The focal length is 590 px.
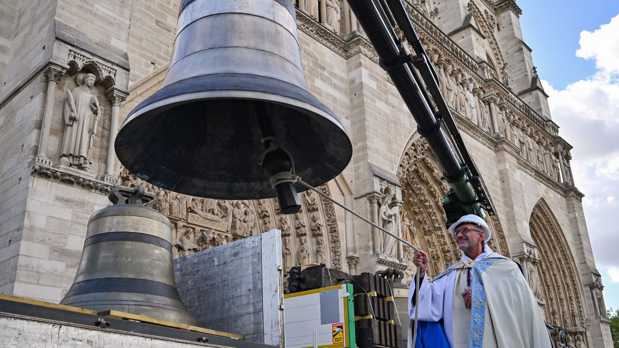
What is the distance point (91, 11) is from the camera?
720cm

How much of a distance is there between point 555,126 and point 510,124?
15.8 ft

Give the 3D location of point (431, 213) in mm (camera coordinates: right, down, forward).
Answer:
(3172, 1023, 15359)

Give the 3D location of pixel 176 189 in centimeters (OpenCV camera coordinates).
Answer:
(-73, 8, 323)

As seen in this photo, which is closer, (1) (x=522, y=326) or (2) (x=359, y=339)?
(1) (x=522, y=326)

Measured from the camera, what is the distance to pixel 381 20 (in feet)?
12.4

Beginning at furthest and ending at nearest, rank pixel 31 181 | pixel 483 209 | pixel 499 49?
pixel 499 49, pixel 483 209, pixel 31 181

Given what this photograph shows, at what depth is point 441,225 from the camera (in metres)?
15.5

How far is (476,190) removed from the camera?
6.12 m

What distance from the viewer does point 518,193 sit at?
17422mm

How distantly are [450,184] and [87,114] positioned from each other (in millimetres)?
4055

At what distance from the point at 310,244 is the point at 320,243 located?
17cm

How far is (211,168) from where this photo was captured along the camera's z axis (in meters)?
3.40

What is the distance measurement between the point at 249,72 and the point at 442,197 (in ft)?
44.4

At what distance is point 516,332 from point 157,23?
24.6ft

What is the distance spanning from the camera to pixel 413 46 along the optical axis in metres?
4.57

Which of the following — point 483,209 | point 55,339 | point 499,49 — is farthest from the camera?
point 499,49

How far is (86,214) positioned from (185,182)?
11.1 feet

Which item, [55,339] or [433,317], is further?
[433,317]

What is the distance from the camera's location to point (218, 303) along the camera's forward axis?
4145 millimetres

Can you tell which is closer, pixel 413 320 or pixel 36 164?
pixel 413 320

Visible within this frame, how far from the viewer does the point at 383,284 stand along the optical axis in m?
7.57

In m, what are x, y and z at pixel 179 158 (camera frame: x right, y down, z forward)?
(-0.73, -0.09, 3.29)
